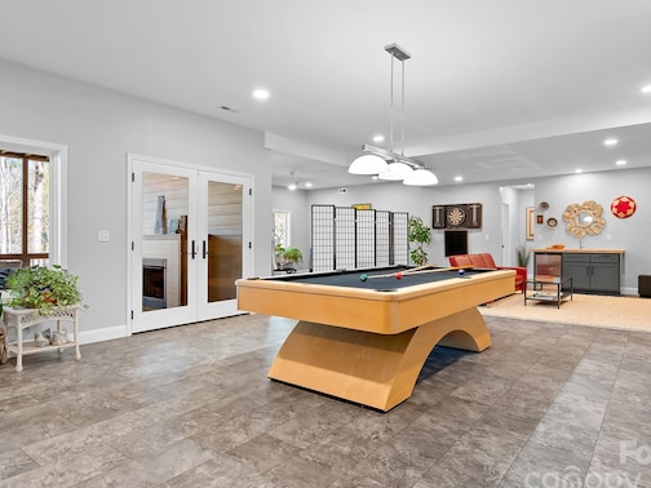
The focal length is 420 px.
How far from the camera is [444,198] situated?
34.2 ft

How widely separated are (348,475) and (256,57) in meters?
3.36

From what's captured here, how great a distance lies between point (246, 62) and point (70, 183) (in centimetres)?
219

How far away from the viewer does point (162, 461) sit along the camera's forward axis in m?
2.07

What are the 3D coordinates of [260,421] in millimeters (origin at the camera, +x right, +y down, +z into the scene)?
(-387, 1064, 2518)

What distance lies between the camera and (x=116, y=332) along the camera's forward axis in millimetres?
4678

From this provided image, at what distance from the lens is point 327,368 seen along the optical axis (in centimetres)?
300

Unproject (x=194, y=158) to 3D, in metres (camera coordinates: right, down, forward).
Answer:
(-1.67, -1.10, 5.39)

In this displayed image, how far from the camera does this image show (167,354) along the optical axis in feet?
13.2

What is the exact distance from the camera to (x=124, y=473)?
1972 millimetres

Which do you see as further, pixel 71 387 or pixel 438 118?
pixel 438 118

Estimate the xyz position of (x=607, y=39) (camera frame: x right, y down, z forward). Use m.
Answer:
(2.26, -1.64, 3.24)

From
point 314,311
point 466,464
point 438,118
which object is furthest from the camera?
point 438,118

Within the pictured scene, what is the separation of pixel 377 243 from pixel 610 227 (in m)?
4.77

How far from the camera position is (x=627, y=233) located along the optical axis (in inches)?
321

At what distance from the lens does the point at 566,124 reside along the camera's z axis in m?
5.22

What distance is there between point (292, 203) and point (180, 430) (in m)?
9.87

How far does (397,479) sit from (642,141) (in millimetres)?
6175

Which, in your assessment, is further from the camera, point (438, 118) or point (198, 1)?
point (438, 118)

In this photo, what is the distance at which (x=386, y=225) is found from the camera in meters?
9.34

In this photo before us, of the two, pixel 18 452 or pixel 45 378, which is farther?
pixel 45 378

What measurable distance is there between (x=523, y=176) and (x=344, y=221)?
4.10 m

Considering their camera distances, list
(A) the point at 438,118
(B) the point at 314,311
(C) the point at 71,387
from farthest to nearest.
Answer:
1. (A) the point at 438,118
2. (C) the point at 71,387
3. (B) the point at 314,311
